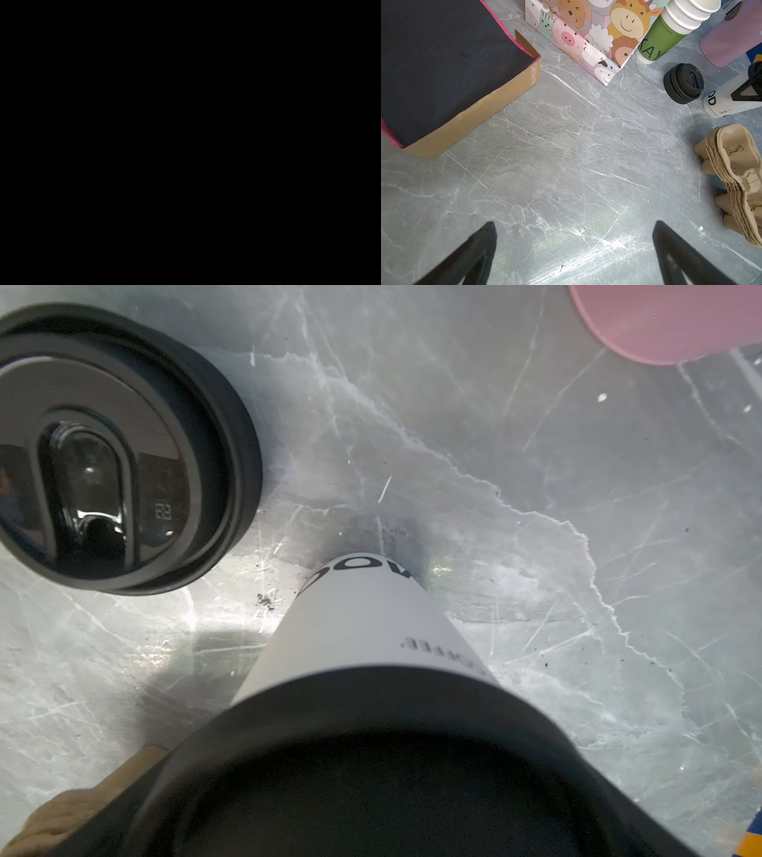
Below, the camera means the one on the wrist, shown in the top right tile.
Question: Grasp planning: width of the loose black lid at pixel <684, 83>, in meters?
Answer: About 0.091 metres

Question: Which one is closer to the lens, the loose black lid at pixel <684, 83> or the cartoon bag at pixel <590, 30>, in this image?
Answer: The cartoon bag

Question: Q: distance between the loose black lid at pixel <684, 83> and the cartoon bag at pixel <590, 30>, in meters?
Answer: About 0.244 metres

